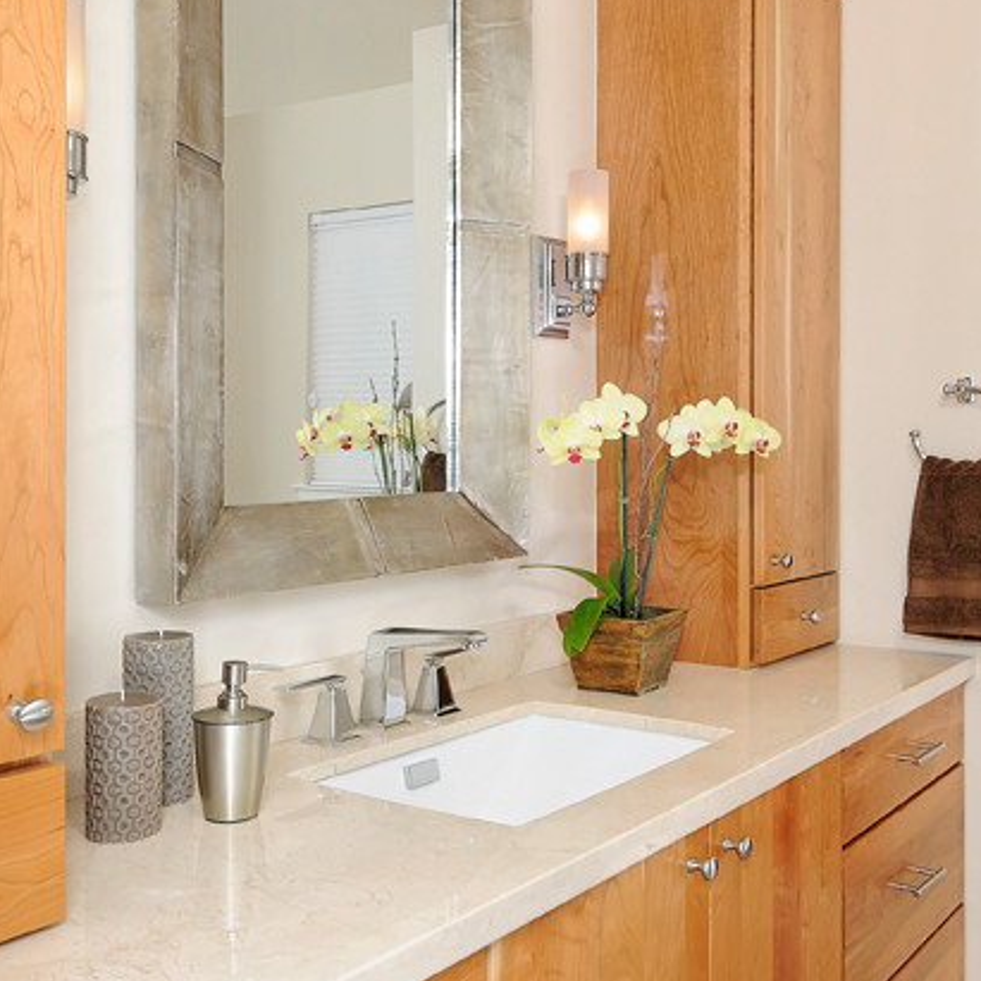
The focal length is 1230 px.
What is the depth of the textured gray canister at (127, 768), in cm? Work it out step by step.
Edges: (124, 692), (123, 844)
True size ≈ 15.8 cm
Size in the image = √((124 − 123)² + (844 − 692)²) = 152 px
Depth = focal length × true size ÷ size in the image = 1230 × 15.8 ÷ 152 = 127.9 cm
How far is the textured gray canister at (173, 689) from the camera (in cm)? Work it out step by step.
Edges: (164, 629), (164, 805)
True size ≈ 20.4 cm
Size in the image = 805 − 629 = 176 px
Depth = focal length × true size ÷ size in the image = 1230 × 20.4 ÷ 176 = 142.6 cm
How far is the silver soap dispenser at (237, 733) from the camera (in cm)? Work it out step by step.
Edges: (232, 660), (232, 824)
True size ≈ 17.9 cm
Size in the image = 824 − 660 = 164 px
Depth = focal length × true size ÷ size in the image = 1230 × 17.9 ÷ 164 = 134.2 cm
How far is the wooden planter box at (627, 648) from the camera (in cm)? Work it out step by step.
Edges: (569, 657), (676, 656)
True size ≈ 18.0 cm
Size in the image = √((676 − 569)² + (657 − 656)²) = 107 px
Depth = focal length × true size ÷ size in the image = 1230 × 18.0 ÷ 107 = 206.9 cm
